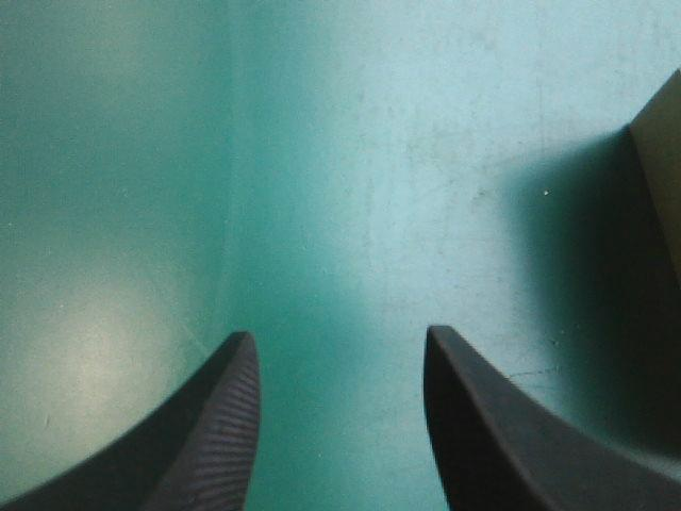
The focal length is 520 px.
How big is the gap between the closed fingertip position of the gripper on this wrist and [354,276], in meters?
0.138

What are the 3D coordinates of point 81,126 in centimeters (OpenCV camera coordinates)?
(-12.5, -5.1, 26.1)

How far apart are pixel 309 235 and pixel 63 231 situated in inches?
4.64

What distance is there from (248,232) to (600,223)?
0.175 m

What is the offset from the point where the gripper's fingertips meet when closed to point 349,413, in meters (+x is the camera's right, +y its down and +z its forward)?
(0.005, 0.056, 0.131)

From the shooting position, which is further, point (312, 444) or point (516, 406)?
point (312, 444)

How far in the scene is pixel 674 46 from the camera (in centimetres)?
27.5

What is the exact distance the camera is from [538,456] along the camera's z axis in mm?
69

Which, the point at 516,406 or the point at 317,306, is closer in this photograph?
the point at 516,406

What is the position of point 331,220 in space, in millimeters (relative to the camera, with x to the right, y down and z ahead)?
(-2, -4, 260)

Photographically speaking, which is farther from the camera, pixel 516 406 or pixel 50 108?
pixel 50 108

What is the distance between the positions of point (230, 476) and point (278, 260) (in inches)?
6.56

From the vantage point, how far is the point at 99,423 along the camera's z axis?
247mm

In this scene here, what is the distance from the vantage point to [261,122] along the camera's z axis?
26.4 centimetres

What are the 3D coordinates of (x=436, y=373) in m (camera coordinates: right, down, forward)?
(0.020, 0.029, 0.105)

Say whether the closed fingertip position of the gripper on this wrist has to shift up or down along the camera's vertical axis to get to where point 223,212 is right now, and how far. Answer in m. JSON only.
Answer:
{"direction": "up", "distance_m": 0.040}

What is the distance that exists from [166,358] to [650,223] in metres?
0.246

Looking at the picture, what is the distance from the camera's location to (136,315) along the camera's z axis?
25.2 cm

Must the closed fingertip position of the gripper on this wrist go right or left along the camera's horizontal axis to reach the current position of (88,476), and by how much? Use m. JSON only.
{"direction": "left", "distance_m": 0.033}

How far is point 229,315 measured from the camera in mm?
254

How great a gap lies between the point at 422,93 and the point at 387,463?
182 mm

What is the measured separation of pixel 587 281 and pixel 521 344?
4.5 centimetres

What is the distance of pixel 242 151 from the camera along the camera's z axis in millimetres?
262

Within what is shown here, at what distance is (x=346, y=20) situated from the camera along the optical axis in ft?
0.888

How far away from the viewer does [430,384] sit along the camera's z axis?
111mm
